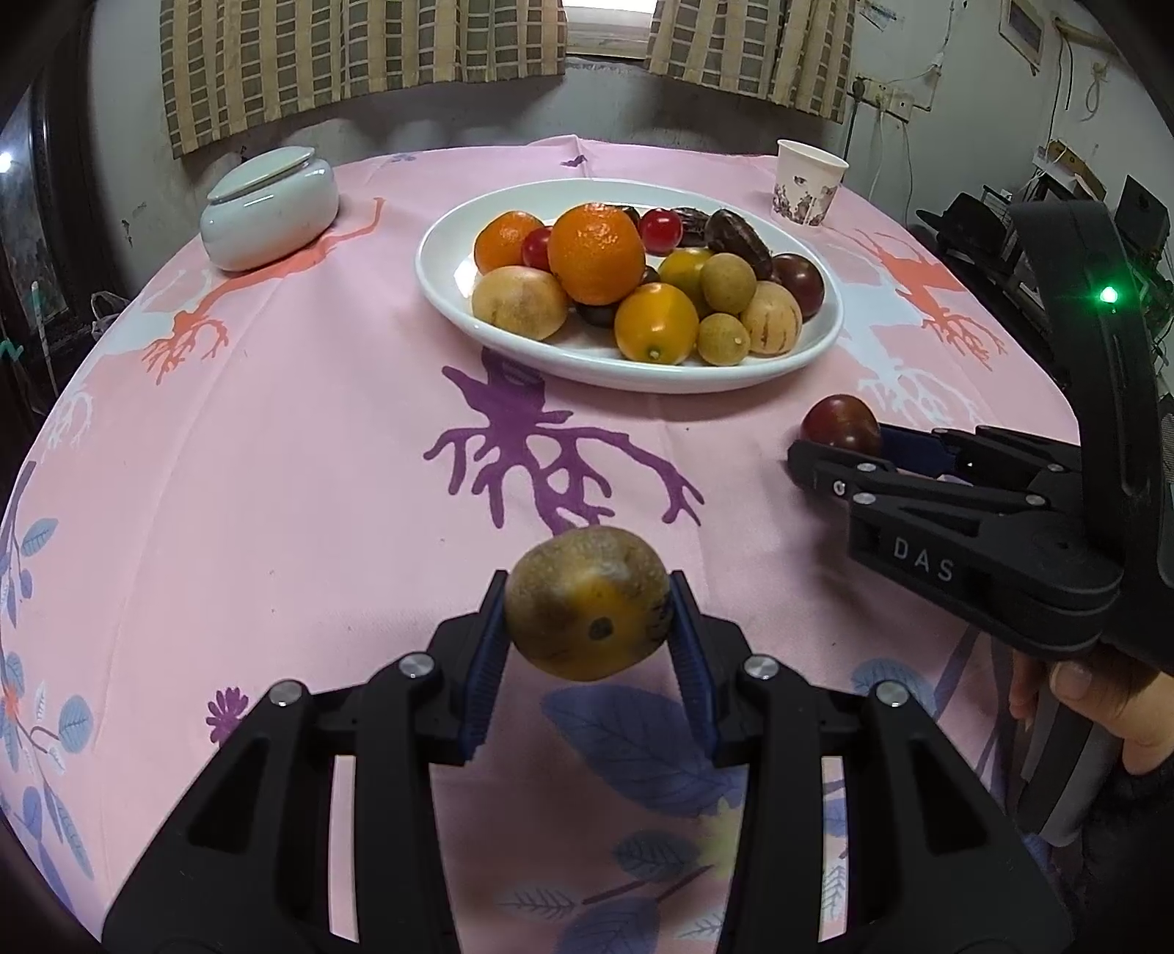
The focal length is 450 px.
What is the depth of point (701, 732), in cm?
7.2
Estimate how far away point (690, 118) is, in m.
0.783
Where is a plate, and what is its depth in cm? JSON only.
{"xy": [822, 345], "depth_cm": 18.6}
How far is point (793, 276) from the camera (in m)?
0.216
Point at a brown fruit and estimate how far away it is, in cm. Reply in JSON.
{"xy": [587, 603], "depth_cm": 9.4}
